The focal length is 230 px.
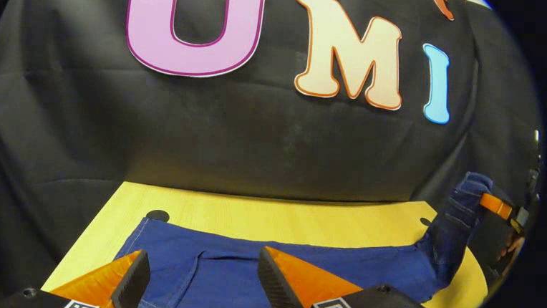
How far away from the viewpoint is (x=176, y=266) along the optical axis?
344 mm

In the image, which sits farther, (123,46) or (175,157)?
(175,157)

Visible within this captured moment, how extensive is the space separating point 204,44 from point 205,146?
0.879ft

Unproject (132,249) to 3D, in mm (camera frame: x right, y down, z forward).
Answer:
(-262, 220, 351)

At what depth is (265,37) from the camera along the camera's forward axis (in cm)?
42.6

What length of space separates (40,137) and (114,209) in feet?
1.074

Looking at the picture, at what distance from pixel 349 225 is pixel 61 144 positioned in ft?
2.776

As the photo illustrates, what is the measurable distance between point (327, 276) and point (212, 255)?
343mm

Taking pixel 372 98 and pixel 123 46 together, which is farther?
pixel 372 98

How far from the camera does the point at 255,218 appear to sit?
546 mm

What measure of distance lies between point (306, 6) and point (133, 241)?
0.690 metres

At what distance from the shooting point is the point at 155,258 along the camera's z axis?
347mm

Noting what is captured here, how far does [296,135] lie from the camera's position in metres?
0.542

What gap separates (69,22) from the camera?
27.8cm

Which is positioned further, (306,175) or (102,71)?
(306,175)

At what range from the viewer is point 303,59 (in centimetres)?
46.4

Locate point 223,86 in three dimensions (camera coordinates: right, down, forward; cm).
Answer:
(-9.9, -16.4, 45.9)

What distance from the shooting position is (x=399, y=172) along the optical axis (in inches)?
26.99

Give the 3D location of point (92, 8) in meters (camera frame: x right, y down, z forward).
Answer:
(-0.359, -0.388, 0.288)

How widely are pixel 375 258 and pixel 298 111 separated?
1.447ft

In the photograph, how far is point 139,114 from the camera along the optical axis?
456 mm
